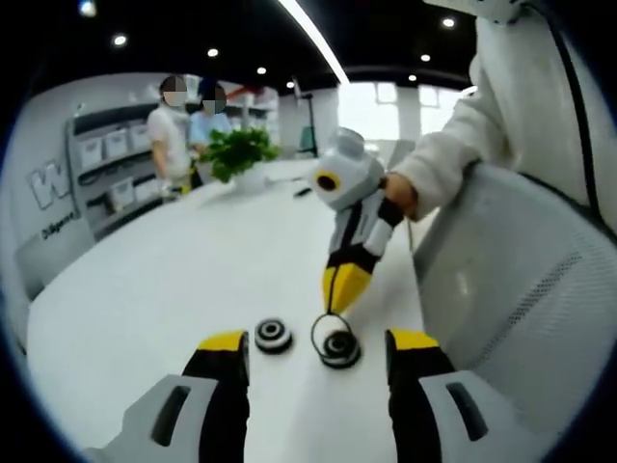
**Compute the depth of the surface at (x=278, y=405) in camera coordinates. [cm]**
13.8cm

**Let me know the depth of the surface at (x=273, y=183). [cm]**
96.9cm

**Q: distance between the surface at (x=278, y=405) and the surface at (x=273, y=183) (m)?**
0.942m

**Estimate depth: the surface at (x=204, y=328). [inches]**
8.8in

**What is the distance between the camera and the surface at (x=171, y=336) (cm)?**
20.4cm

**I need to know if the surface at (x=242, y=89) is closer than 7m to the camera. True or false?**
true

